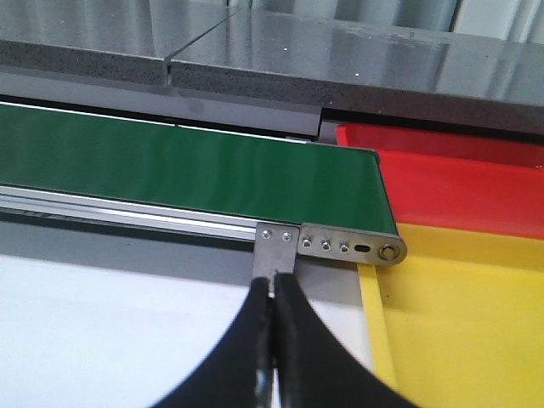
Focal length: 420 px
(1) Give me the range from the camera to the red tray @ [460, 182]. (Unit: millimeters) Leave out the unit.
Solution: 552
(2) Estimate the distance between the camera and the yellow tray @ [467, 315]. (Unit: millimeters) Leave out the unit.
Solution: 343
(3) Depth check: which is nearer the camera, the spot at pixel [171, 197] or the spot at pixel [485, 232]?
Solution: spot at pixel [171, 197]
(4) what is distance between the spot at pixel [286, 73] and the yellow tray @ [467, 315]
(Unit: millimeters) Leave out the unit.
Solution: 387
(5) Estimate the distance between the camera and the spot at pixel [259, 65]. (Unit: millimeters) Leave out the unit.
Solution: 605
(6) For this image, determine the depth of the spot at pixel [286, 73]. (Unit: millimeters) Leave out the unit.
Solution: 587
